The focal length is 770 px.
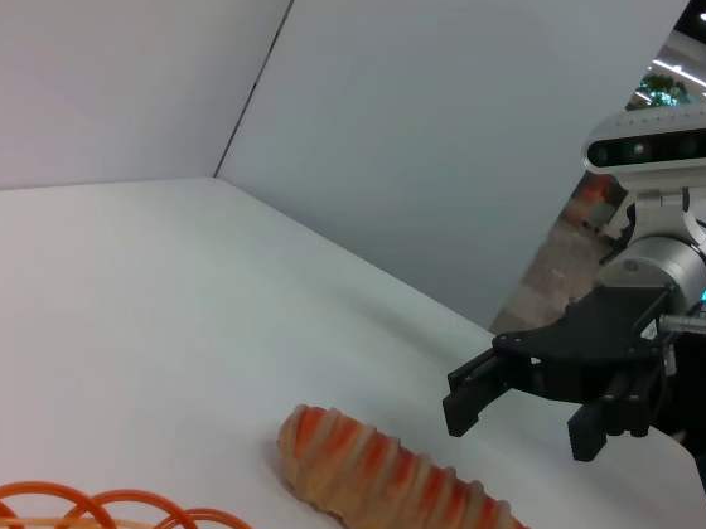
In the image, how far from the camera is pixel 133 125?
65.2cm

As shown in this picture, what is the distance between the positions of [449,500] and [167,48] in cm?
45.0

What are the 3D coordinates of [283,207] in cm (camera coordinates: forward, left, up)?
(83.9, 7.6, 6.3)

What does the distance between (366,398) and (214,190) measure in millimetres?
359

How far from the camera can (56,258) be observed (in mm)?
488

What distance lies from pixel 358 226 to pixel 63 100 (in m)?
0.351

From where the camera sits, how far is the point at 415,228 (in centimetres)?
81.6

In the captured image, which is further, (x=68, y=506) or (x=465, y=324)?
(x=465, y=324)

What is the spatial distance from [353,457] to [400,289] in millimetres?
415

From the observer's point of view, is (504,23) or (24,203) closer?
(24,203)

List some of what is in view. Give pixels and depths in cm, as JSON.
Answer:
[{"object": "bread", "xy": [406, 491], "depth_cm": 35.6}]

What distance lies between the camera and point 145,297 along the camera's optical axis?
1.625ft

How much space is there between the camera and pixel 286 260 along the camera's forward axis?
693mm

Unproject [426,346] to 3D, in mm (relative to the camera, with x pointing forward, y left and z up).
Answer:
(651, -63, -70)

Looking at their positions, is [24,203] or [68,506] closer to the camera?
[68,506]

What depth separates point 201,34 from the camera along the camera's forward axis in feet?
2.212

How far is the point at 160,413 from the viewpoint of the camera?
1.264ft

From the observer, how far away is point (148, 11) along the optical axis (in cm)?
59.5
